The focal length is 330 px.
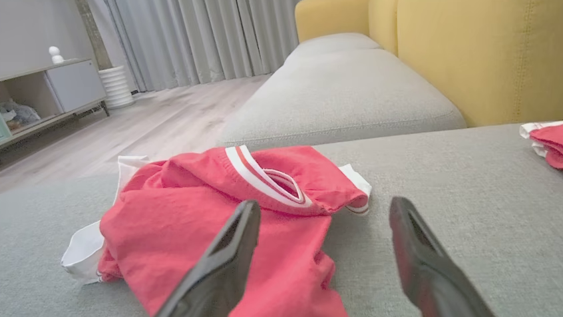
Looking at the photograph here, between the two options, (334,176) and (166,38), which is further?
(166,38)

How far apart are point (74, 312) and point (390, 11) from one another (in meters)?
1.726

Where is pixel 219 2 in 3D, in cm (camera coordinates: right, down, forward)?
(-63.1, -162.1, 363.3)

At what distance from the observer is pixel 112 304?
0.250m

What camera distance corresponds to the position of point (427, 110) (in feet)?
2.137

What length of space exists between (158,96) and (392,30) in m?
2.756

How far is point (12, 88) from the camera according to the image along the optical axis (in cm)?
258.0

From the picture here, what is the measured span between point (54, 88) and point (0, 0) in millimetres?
744

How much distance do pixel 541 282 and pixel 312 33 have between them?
2.977 meters

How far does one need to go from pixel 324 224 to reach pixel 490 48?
0.585 m

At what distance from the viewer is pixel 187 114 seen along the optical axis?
2618 millimetres

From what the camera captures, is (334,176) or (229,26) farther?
(229,26)

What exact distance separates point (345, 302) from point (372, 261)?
0.130 ft

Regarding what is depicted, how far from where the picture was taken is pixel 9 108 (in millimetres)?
2429

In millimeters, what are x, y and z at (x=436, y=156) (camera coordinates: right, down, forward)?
(179, -3, 363)

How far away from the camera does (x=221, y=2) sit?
363.1 centimetres

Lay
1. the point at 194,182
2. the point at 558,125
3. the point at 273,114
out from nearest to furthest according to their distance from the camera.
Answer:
the point at 194,182, the point at 558,125, the point at 273,114

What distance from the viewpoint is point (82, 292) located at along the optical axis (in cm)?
27.1

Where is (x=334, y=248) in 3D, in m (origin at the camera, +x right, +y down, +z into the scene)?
(0.041, 0.070, 0.248)

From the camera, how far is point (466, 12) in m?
0.680

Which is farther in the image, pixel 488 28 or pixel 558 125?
pixel 488 28

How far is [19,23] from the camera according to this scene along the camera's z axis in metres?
2.714

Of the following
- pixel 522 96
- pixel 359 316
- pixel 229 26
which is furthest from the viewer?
pixel 229 26
